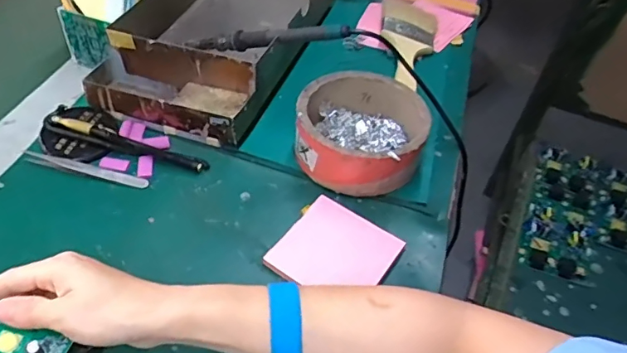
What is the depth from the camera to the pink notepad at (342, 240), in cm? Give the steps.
Opposite edges: (289, 228), (381, 281)
Real size parallel to the image plane ~ 8.8 cm
Size in pixels = sqrt((381 - 289)**2 + (281 - 228)**2) = 106 px
Focal length ~ 500 px
Depth = focal length * real size / size in pixels = 500 * 8.8 / 106 = 41.5 cm
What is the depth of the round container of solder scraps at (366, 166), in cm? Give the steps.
Opposite edges: (295, 132), (430, 132)
Real size parallel to the image plane ~ 12.7 cm
Size in pixels = 430 - 295 = 135 px
Depth = focal length * real size / size in pixels = 500 * 12.7 / 135 = 47.0 cm
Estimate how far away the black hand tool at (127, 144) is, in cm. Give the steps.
Opposite edges: (47, 120), (208, 167)
Real size parallel to the image plane ~ 15.7 cm
Size in pixels = sqrt((208 - 47)**2 + (167 - 120)**2) = 168 px
Depth = focal length * real size / size in pixels = 500 * 15.7 / 168 = 46.7 cm
